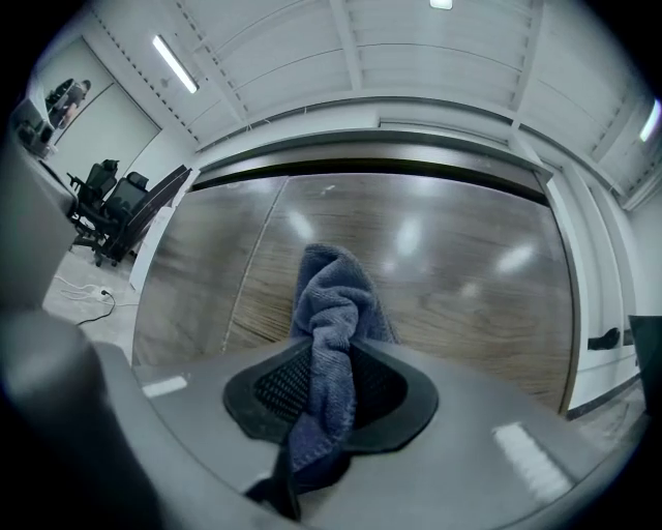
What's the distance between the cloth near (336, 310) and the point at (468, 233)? 13.2 cm or so.
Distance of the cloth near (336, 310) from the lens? 10.0 cm.
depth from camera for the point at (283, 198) Its depth is about 18.5 cm.
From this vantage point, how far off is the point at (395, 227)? Its depth is about 13.3 cm.
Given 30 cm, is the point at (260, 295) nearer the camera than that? yes
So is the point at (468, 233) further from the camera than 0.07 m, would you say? yes
